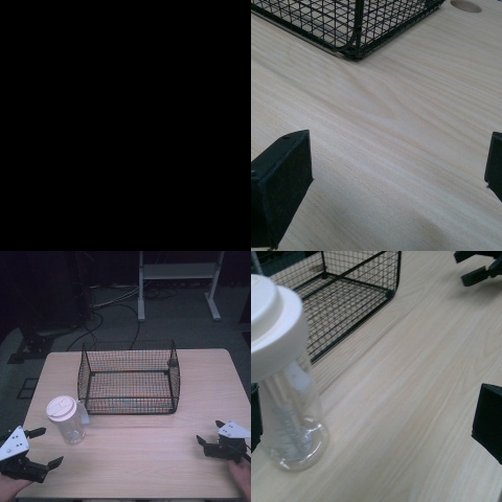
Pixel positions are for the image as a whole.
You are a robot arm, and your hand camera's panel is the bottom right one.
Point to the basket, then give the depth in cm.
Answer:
[356, 287], 49.5 cm

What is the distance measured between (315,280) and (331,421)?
39.0cm

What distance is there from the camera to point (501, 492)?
22.7 cm

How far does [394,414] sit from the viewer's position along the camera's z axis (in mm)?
279

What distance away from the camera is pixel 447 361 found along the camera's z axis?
34.1 cm

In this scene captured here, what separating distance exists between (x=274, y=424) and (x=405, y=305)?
35.6cm

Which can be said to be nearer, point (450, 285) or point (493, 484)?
point (493, 484)

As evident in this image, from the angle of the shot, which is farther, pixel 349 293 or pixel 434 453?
pixel 349 293

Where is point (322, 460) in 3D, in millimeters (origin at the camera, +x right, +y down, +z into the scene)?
(-58, 91, 239)

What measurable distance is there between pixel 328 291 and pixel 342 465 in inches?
15.10

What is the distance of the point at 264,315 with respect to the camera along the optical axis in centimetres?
11.3

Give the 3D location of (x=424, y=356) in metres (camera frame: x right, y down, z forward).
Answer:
(0.069, -0.030, 0.348)

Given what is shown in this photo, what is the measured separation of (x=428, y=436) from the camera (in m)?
0.26

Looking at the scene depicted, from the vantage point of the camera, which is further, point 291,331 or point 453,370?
point 453,370

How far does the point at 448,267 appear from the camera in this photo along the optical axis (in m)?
0.55

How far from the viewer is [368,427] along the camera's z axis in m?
0.27

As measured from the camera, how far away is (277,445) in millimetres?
188

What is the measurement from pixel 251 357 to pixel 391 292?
399 mm

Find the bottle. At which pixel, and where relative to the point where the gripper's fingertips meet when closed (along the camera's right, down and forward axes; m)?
[289, 419], offset (-0.061, 0.026, 0.052)
